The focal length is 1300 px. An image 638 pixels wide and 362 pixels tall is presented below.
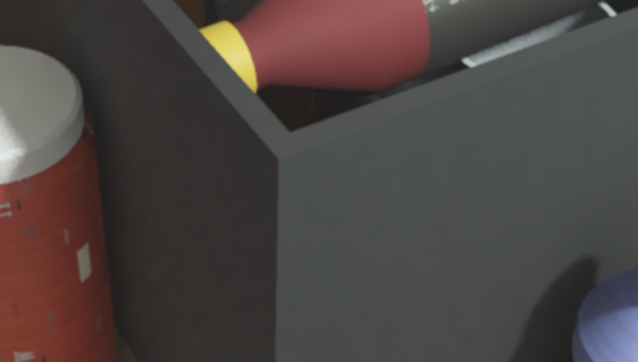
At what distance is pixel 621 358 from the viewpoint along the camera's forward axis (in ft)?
1.541

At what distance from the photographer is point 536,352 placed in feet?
1.735

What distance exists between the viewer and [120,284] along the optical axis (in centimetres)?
57.9

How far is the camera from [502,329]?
50.3 centimetres

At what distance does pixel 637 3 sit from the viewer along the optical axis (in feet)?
1.967
